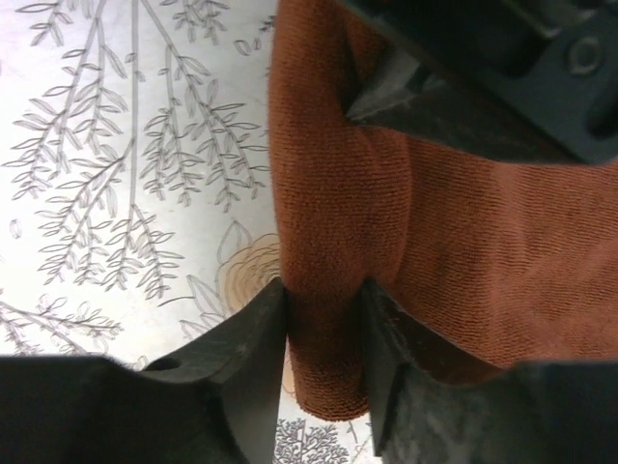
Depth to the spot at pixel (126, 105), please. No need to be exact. 13 centimeters
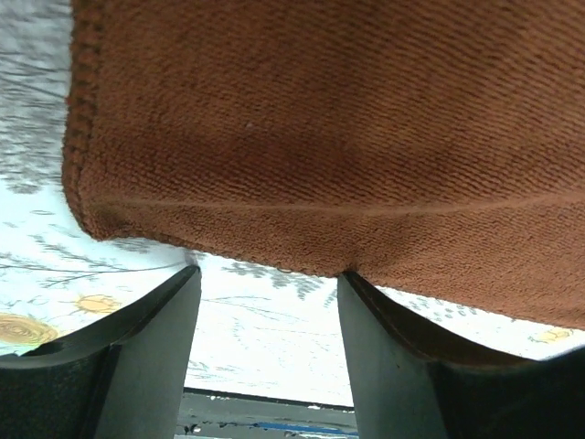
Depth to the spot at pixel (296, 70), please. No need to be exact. 8 centimeters
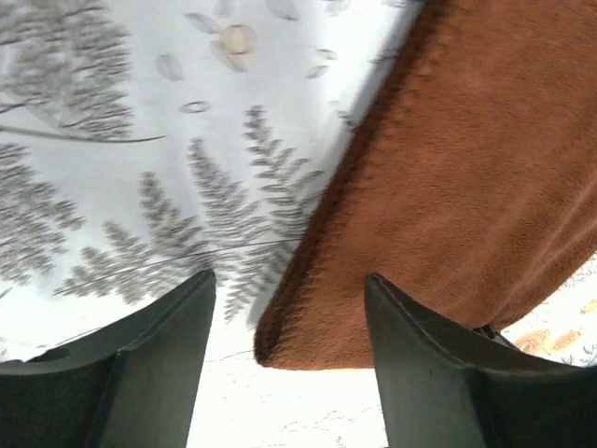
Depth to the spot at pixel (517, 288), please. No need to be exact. 21 centimeters
